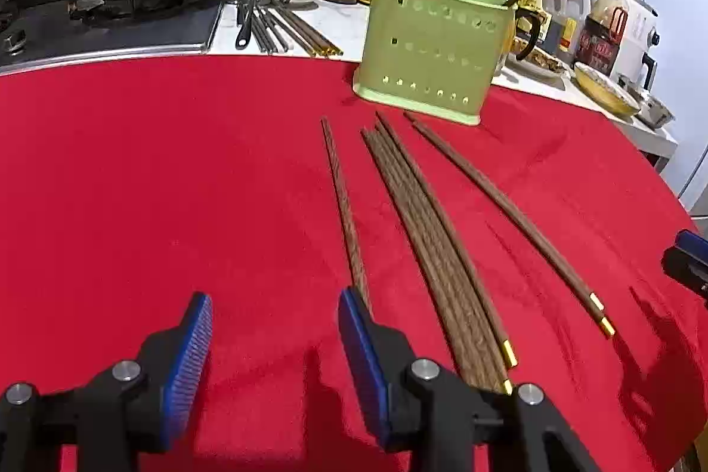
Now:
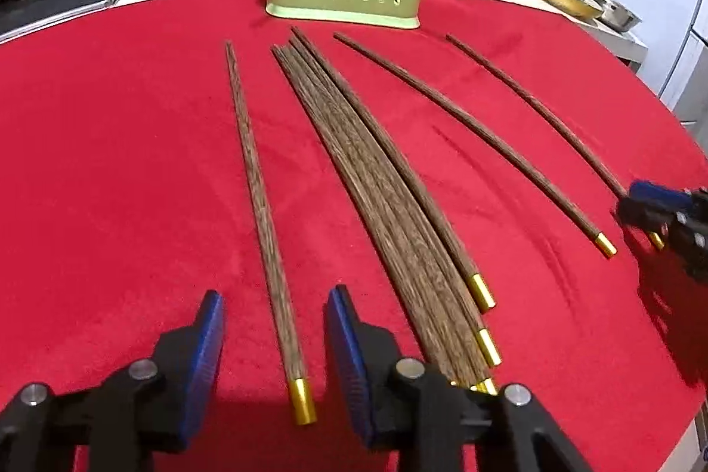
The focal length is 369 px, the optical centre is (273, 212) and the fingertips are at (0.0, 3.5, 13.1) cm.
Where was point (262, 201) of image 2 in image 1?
[359, 268]
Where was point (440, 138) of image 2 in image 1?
[490, 232]
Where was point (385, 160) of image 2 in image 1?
[449, 247]
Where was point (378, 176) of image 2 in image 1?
[444, 259]
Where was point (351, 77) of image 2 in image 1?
[426, 170]
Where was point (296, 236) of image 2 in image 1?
[382, 301]
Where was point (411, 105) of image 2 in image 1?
[471, 199]
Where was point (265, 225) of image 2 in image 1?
[362, 287]
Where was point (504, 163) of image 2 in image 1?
[537, 256]
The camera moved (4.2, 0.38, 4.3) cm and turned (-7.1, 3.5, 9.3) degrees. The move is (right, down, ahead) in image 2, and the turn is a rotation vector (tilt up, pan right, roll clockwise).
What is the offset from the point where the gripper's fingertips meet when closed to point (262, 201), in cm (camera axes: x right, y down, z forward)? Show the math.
Match in image 1: (359, 268)
Lens distortion: small
Corrected for the turn = (359, 268) rotated by (7.1, -3.5, -9.3) degrees = (339, 209)
Parallax in x = 339 - 262 = 77 px
Pixels from centre = 339 - 273 = 66 px
Depth = (focal length · move right - pixels from centre · move ahead) / parallax = (369 · 4.2 - 66 · 4.3) / 77 = (1549.8 - 283.8) / 77 = 1266 / 77 = 16.4 cm
Right of the camera = (x - centre x) · depth / focal length = (262 - 273) · 16.4 / 369 = -0.5 cm
Down from the camera = (y - centre y) · depth / focal length = (201 - 212) · 16.4 / 369 = -0.5 cm
From the fingertips = (right, down, depth) - fingertips = (-0.5, -0.5, 16.4) - (0.0, 3.5, 13.1) = (-0.5, -4.0, 3.3) cm
Between the fingers? no
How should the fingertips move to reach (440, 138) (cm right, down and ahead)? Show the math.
Match in image 1: (490, 232)
Lens distortion: too large to triangulate
Depth ≈ 19.1 cm
Right of the camera ≈ 9.5 cm
Down from the camera ≈ -4.2 cm
From the fingertips = (right, down, depth) - fingertips = (9.5, -4.2, 19.1) - (0.0, 3.5, 13.1) = (9.5, -7.7, 6.0) cm
Between the fingers? no
